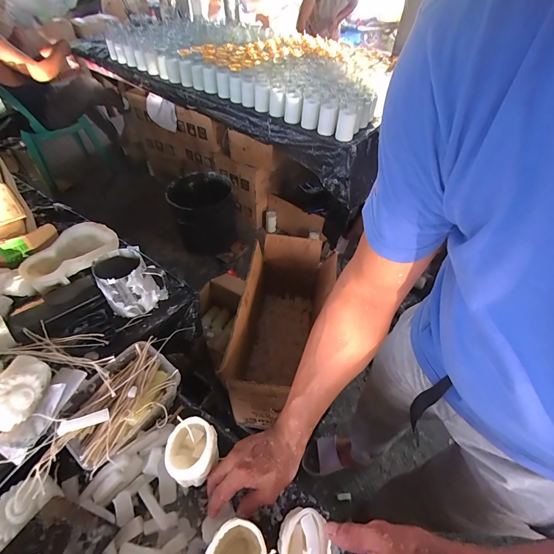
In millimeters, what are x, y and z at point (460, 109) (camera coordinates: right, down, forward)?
(118, -107, 199)

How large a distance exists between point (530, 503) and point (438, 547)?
8.79 inches

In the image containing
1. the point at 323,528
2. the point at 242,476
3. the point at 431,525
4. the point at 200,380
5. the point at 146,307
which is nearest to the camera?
the point at 323,528

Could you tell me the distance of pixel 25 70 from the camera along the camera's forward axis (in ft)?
4.81

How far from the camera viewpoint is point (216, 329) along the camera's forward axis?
1334mm

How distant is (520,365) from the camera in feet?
0.83

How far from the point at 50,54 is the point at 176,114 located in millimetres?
707

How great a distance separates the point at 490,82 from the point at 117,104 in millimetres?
2278

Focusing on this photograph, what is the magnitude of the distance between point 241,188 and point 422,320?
138.3cm

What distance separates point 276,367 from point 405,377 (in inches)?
17.63

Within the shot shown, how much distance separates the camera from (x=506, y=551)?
0.28 m

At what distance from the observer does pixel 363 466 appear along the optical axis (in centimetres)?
105.7

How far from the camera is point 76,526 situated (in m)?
0.40

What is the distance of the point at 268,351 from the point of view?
37.21 inches

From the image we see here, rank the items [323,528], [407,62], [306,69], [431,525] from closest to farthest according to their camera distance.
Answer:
1. [407,62]
2. [323,528]
3. [431,525]
4. [306,69]

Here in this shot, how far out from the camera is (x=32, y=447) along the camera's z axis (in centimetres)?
41.2

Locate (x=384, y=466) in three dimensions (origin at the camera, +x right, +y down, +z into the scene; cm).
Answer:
(36.7, 64.9, 105.9)

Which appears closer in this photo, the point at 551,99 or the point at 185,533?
the point at 551,99

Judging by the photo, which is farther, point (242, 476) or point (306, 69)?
point (306, 69)

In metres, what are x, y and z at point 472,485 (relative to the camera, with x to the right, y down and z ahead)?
(0.329, 0.352, 0.522)

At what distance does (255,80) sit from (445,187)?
1.35 metres

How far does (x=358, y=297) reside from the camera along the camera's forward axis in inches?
15.85

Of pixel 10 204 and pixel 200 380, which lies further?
pixel 200 380
